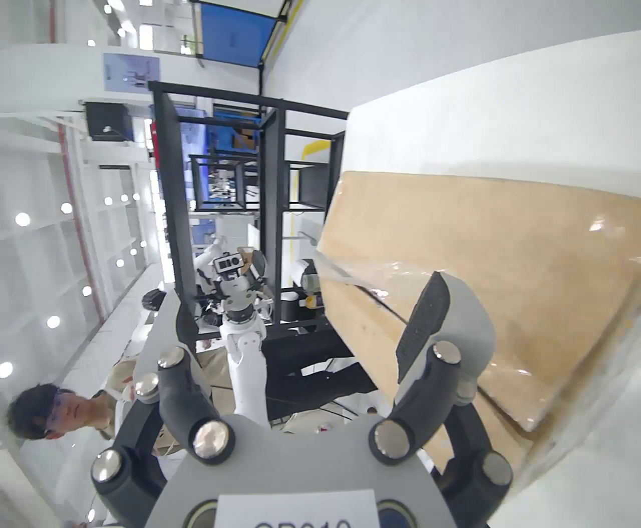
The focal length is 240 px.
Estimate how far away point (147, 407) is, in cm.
7.3
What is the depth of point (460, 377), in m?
0.076
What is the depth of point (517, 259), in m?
0.136
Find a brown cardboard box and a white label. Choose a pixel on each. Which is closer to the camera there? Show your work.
Brown cardboard box: at (546, 255), depth ≈ 12.2 cm
White label: at (337, 508), depth ≈ 4.7 cm
Compare the depths: 4.7 < 12.2
Closer to the camera: white label
